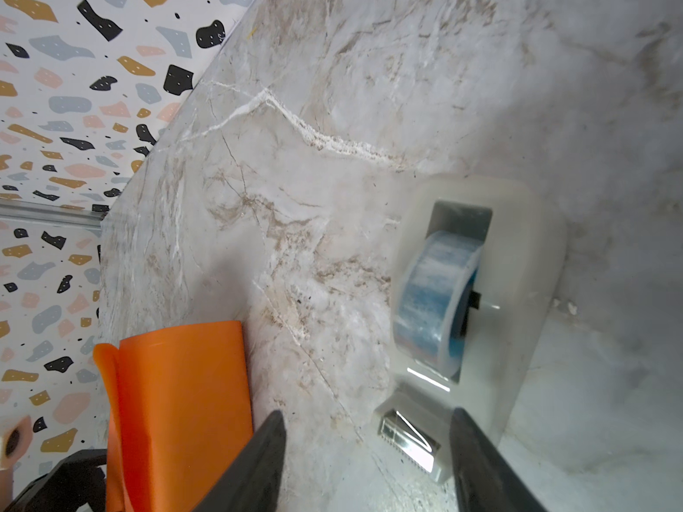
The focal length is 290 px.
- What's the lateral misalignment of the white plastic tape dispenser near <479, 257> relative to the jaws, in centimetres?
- 3.7 cm right.
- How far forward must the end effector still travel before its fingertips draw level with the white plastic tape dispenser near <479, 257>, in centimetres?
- 2.7 cm.
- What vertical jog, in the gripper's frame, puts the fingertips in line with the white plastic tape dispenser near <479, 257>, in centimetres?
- 4.4 cm up.
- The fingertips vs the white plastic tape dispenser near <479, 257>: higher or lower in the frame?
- Lower.
